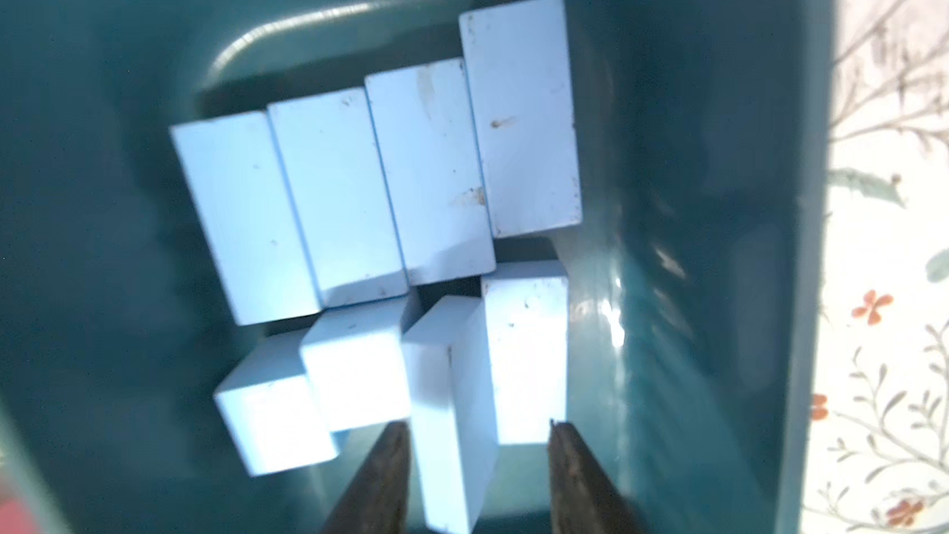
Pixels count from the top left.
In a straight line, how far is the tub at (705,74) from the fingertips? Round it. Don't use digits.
Four inches.
